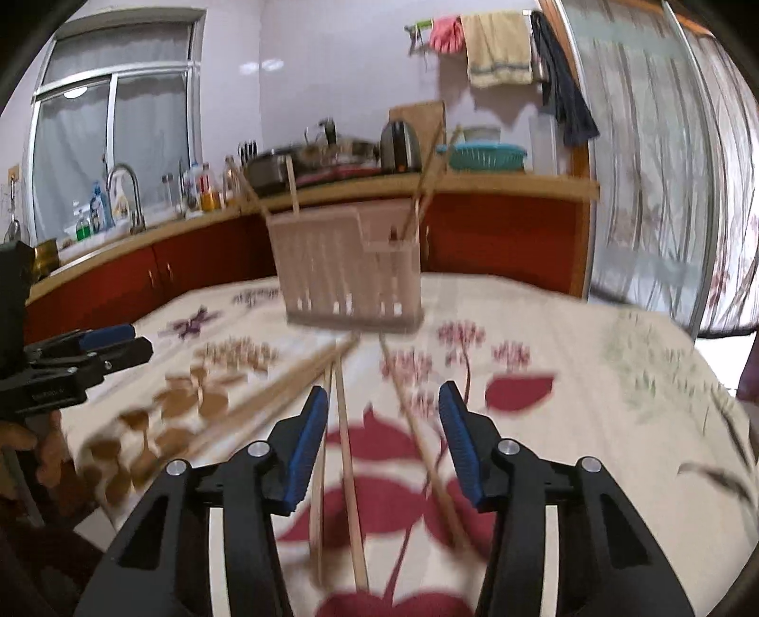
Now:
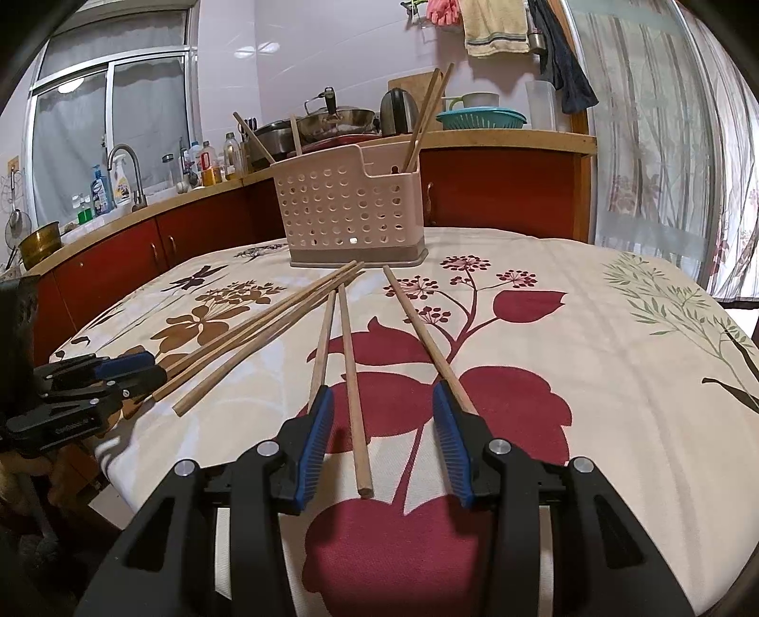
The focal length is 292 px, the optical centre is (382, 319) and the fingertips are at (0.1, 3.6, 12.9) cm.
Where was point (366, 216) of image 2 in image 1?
[363, 285]
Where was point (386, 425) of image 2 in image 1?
[380, 523]
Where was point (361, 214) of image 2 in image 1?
[358, 283]
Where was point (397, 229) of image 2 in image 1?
[393, 300]
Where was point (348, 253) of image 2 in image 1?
[344, 321]
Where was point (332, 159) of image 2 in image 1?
[329, 224]
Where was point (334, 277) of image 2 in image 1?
[331, 352]
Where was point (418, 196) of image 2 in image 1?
[416, 264]
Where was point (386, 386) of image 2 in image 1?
[379, 487]
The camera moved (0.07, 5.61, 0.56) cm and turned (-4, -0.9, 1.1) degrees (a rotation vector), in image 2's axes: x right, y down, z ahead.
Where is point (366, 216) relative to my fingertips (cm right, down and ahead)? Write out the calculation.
Match in image 1: (363, 285)
Lens distortion: too large to triangulate
Estimated depth: about 31.3 cm
Right of the camera: about -1.7 cm
Down from the camera: about -11.7 cm
Offset = (right, down, depth) - fingertips = (-1.7, -11.7, 31.3) - (0.1, 3.6, 12.9) = (-1.8, -15.3, 18.4) cm
If I closed now, would that point be between the fingertips? no
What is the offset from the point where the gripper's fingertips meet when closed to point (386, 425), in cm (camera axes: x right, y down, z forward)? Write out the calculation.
Match in image 1: (380, 523)
Lens distortion: too large to triangulate
Estimated depth: about 13.7 cm
Right of the camera: about 0.2 cm
Down from the camera: about 5.2 cm
Offset = (right, down, depth) - fingertips = (0.2, 5.2, 13.7) - (0.1, 3.6, 12.9) = (0.1, 1.6, 0.8) cm
If I closed now, would that point be between the fingertips? maybe
